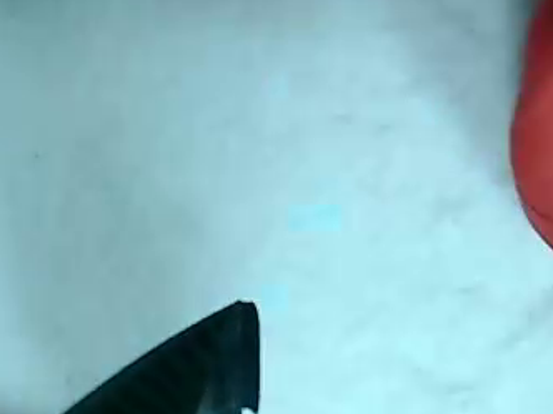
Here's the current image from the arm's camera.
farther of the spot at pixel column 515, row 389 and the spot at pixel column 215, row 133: spot at pixel column 515, row 389
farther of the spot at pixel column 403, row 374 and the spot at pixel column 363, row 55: spot at pixel column 403, row 374
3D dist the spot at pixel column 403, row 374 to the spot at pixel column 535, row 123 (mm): 85
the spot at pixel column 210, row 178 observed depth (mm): 189
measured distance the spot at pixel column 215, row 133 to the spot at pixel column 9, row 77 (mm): 50
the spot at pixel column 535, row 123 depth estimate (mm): 166
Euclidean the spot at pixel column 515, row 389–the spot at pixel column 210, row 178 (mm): 107
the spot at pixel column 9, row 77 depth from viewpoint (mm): 181
